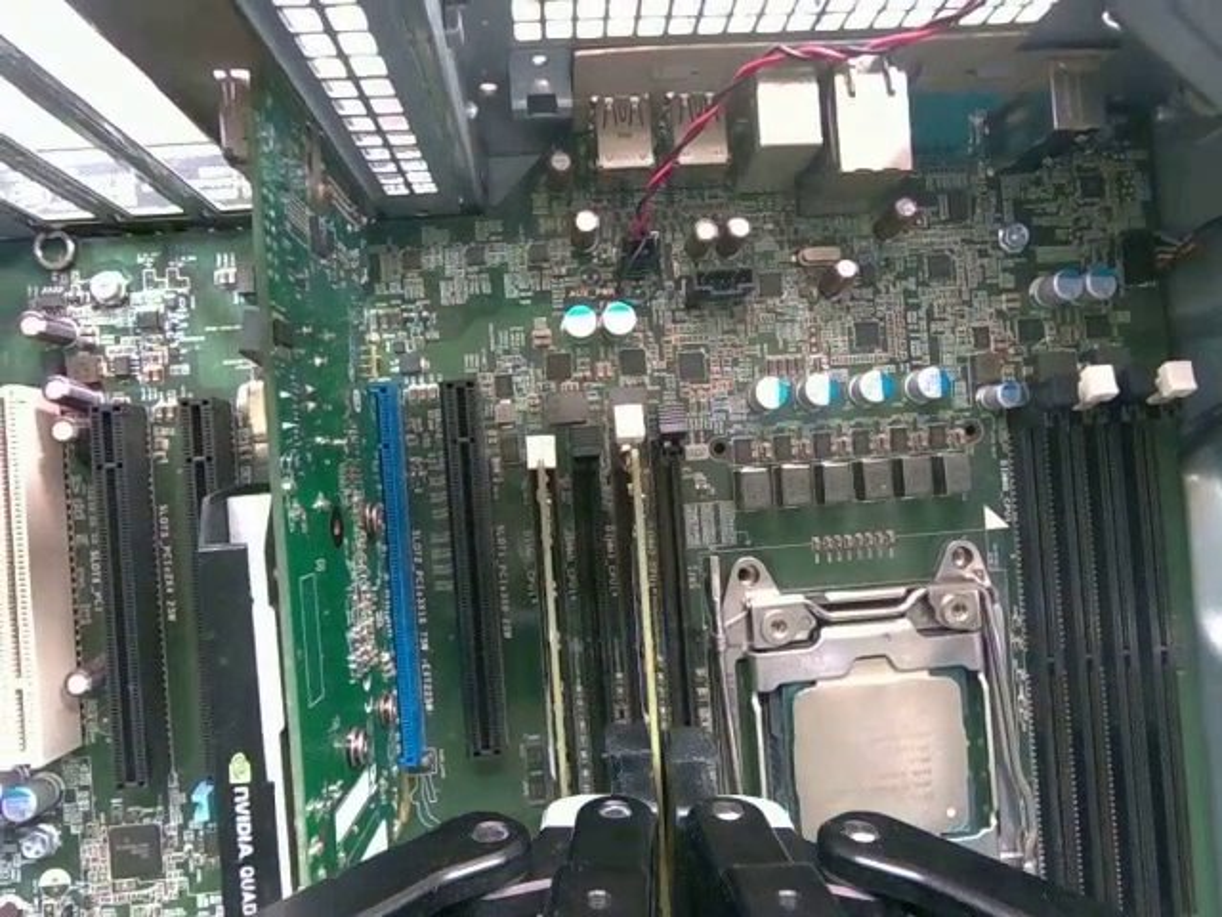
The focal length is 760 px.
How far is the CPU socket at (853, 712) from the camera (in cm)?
19.7
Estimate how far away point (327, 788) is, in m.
0.126
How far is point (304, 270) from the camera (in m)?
0.133
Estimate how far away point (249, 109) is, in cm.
11.9
